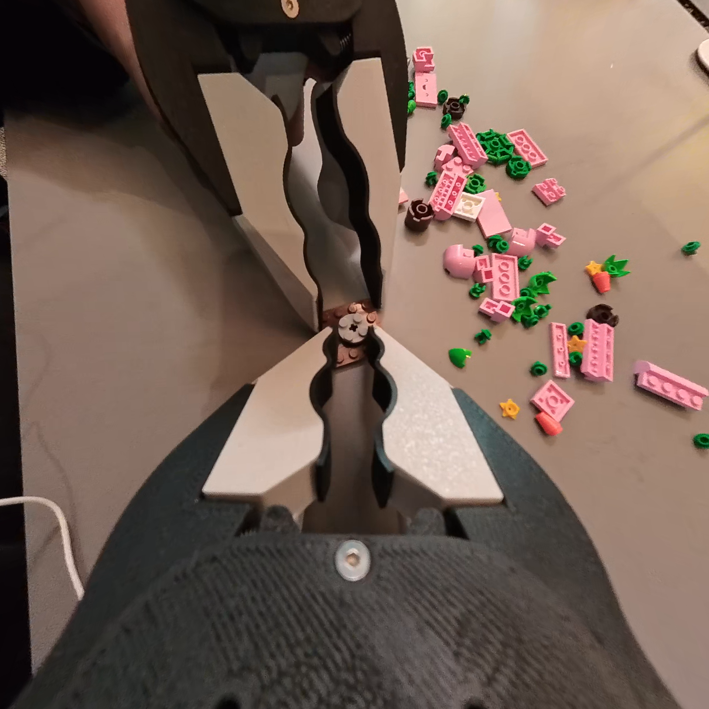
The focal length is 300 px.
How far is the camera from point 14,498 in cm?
12.1

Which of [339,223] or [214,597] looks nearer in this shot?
[214,597]

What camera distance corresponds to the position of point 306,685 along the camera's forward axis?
38mm

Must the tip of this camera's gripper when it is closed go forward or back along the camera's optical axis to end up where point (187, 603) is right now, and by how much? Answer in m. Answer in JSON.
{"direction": "back", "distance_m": 0.108}

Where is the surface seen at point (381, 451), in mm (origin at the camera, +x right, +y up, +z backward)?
(7, -24, -74)

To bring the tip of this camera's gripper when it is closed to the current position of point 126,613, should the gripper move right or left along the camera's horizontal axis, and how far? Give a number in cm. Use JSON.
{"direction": "left", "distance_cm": 3.4}

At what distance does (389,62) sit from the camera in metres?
0.12

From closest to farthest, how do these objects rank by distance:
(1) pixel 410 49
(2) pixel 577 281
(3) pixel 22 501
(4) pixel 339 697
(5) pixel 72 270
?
(4) pixel 339 697 < (3) pixel 22 501 < (5) pixel 72 270 < (2) pixel 577 281 < (1) pixel 410 49

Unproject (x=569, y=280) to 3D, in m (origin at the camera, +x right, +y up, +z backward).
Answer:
(0.134, 0.046, -0.185)

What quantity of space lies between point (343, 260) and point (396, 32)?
95mm

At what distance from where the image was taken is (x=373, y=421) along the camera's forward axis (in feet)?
0.49

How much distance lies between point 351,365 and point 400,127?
0.360 feet

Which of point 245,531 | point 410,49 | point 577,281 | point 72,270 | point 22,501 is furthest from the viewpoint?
point 410,49

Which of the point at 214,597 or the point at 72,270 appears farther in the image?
the point at 72,270

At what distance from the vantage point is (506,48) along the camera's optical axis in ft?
0.82

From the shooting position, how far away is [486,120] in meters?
0.22

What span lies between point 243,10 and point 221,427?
124 mm

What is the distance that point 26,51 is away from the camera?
17.8 centimetres

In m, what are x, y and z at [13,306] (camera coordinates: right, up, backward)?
(-0.177, 0.025, -0.154)

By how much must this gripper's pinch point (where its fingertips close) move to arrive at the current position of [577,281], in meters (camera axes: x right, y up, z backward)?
(0.139, 0.031, -0.033)

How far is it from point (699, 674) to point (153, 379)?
278 mm

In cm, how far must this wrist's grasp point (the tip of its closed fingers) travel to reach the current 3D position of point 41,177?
20.5

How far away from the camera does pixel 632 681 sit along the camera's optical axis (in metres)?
0.04

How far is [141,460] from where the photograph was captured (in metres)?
0.14

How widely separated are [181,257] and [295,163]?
0.10 m

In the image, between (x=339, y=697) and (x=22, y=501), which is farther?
(x=22, y=501)

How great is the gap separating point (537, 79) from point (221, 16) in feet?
0.89
